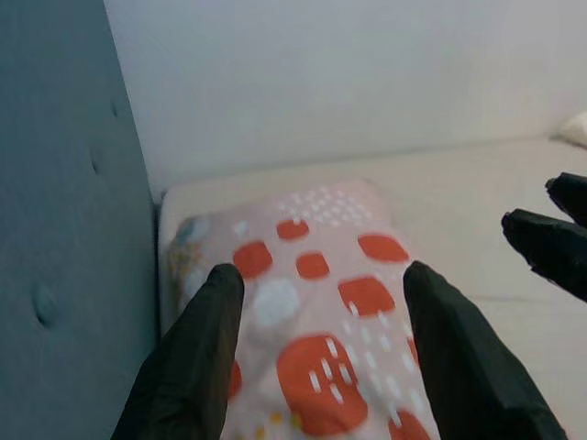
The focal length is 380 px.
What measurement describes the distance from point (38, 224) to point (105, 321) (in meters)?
0.11

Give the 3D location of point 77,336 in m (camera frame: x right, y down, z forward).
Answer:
(-0.136, 0.074, 0.232)

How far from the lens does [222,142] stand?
853mm

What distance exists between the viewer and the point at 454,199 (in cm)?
82.7

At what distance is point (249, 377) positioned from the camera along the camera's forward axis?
30.5 centimetres

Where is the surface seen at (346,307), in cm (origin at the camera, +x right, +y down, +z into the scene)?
(4.9, 8.6, 35.9)

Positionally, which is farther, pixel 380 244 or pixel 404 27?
pixel 404 27

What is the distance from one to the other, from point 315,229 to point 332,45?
1.792ft

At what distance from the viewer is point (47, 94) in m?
0.27

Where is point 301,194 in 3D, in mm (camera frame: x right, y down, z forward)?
(9, -35, 555)

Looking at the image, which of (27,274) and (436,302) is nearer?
(436,302)

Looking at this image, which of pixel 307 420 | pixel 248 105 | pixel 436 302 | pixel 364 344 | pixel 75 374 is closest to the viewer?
pixel 436 302

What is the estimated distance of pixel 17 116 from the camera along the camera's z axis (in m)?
0.21

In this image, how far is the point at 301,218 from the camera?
19.41 inches

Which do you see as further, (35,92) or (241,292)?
(35,92)

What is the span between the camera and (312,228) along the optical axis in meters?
0.47

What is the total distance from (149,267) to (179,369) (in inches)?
21.55

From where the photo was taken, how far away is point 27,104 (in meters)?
0.23

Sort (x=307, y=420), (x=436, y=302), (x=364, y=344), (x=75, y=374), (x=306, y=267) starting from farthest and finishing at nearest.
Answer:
(x=306, y=267), (x=364, y=344), (x=307, y=420), (x=75, y=374), (x=436, y=302)

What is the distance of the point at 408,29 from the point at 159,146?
2.075 ft

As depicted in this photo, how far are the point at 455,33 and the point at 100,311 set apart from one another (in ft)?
3.21

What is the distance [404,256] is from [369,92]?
23.08 inches

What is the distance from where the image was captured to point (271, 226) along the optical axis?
1.589ft
